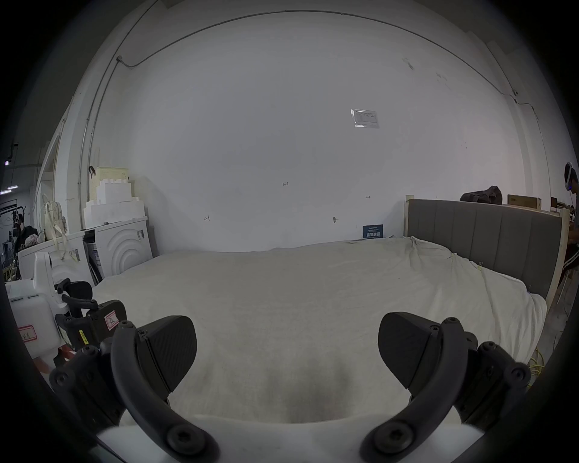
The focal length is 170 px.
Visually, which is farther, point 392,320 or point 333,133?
point 333,133

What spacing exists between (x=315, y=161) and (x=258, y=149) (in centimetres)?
42.4

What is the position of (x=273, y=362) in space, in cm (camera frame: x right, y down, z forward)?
(-3.5, 28.5, 30.2)

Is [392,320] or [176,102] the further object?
[176,102]

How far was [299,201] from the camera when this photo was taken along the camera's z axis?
47.31 inches

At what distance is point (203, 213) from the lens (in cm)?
124.3

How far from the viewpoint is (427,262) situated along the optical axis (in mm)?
633

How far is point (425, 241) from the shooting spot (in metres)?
0.810

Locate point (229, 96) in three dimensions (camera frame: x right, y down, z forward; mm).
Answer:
(-487, -1099, 1058)

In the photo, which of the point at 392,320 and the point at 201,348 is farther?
the point at 201,348

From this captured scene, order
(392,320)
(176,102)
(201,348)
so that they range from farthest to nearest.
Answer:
(176,102) > (201,348) > (392,320)

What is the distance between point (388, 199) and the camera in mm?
1171

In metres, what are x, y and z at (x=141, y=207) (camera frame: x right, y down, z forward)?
(-1.313, -0.218, 1.142)

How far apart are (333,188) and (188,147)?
1.207 m

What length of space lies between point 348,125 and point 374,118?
249 millimetres

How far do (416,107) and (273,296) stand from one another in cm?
186.8

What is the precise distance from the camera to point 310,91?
103.9cm

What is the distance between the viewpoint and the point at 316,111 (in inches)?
42.30

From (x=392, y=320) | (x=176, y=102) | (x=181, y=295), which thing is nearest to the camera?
(x=392, y=320)

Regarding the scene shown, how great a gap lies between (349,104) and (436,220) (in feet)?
3.438

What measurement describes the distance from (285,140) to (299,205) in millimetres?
493

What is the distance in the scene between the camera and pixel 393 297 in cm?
47.6

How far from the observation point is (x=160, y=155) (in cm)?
116.0
